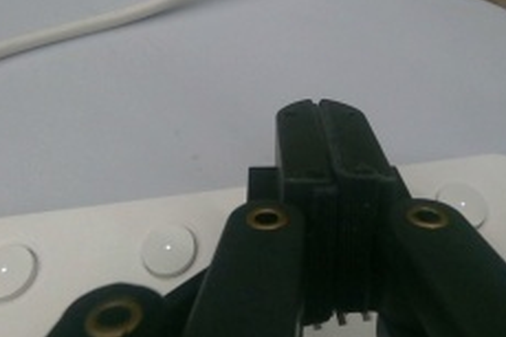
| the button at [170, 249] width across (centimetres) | 1.5 |
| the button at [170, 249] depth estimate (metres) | 0.128 |
